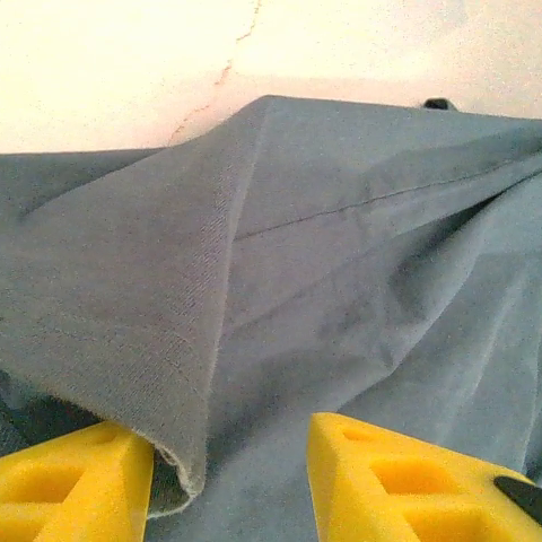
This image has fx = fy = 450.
> How far must I translate sideways so my jaws align with the cloth at (x=372, y=264)? [centimeters]
7.5 centimetres right, roughly.
> Along the gripper's pointing direction, how far is the fingertip plane from the cloth at (x=372, y=264)? [centimeters]
14.0 centimetres along the approach axis.
